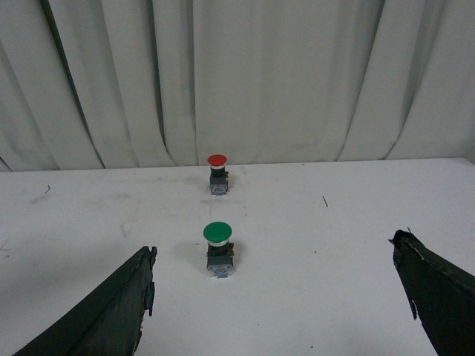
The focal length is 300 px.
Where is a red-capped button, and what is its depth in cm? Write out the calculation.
Location: (217, 159)
Opposite edges: (207, 160), (226, 160)
Apparent size = 226 - 207 = 19 px
Physical size: about 3.8 cm
Distance = focal length * physical size / apparent size = 300 * 3.8 / 19 = 60.0 cm
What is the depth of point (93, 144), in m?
0.670
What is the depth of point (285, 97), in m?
0.604
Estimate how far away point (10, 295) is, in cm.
40.8
